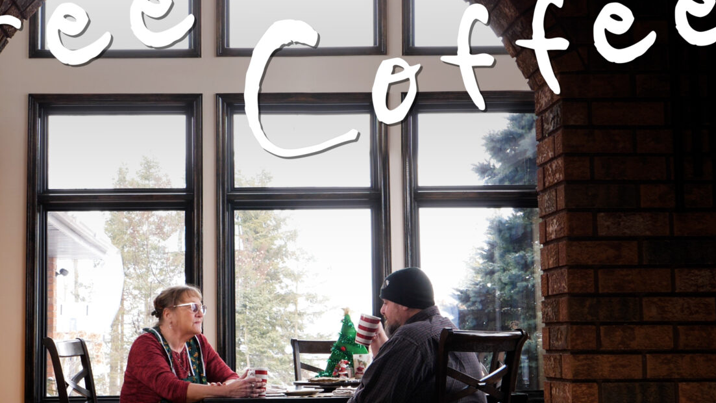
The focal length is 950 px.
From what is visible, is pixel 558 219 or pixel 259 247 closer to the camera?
pixel 558 219

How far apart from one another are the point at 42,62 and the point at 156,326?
2.56 metres

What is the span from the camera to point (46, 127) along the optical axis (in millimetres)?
5764

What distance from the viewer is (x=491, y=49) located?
622 cm

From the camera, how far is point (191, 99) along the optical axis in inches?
229

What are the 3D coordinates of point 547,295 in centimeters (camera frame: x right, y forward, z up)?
(61, 319, -31)

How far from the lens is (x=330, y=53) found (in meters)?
5.95

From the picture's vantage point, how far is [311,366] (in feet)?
17.1

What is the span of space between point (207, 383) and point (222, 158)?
6.58 ft

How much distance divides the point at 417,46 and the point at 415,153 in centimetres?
67

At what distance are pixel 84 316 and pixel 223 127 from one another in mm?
1440

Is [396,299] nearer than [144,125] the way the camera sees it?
Yes

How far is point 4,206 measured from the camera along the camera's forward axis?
5.59 m

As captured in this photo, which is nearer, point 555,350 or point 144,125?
point 555,350

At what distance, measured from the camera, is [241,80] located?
230 inches

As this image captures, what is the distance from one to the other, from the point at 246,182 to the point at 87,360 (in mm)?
2357

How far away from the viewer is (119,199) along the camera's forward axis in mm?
5748

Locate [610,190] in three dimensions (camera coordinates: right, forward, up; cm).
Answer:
(78, 306, 3)

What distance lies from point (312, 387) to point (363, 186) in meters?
2.17

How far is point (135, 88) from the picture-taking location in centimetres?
576

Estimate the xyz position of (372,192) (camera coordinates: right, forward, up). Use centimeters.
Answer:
(9, 593, 6)
